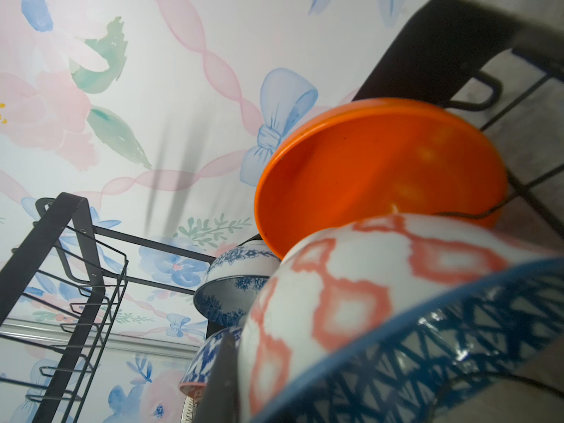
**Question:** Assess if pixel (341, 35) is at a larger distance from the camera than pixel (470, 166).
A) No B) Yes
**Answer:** B) Yes

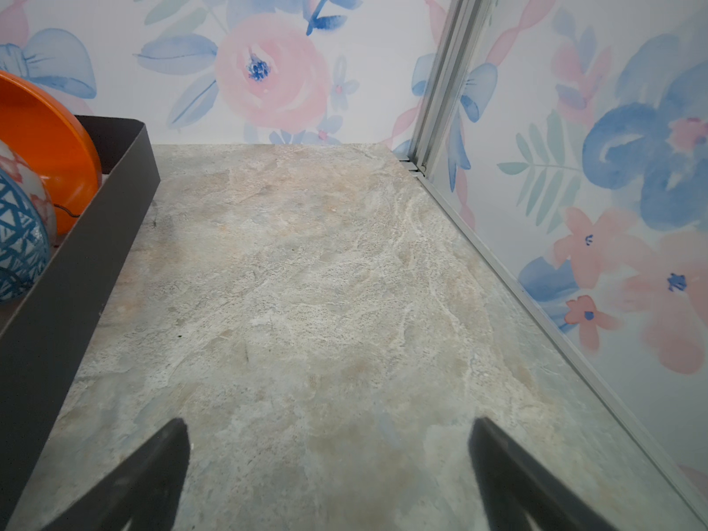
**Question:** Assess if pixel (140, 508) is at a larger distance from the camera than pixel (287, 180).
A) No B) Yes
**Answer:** A) No

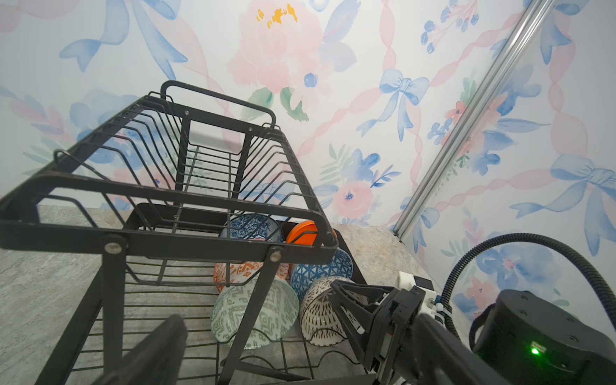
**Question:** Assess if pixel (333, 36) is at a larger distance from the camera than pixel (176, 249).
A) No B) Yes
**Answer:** B) Yes

